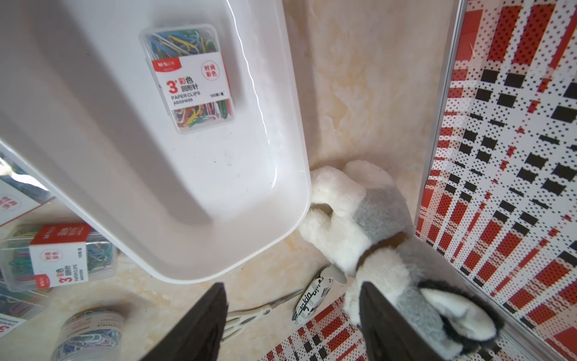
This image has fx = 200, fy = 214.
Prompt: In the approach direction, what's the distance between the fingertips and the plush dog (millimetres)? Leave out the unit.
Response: 122

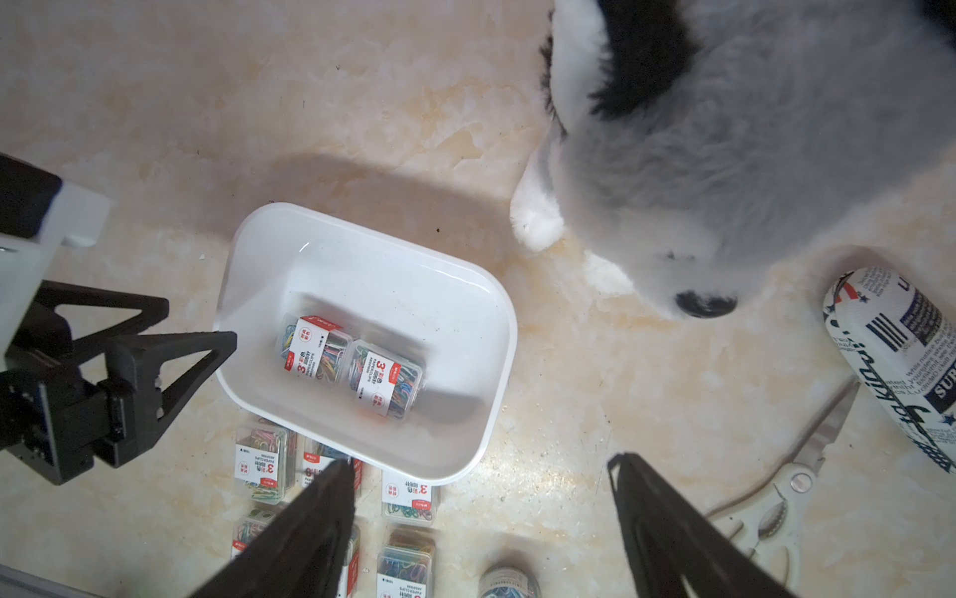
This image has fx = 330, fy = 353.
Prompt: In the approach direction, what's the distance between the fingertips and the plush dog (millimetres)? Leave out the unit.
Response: 30

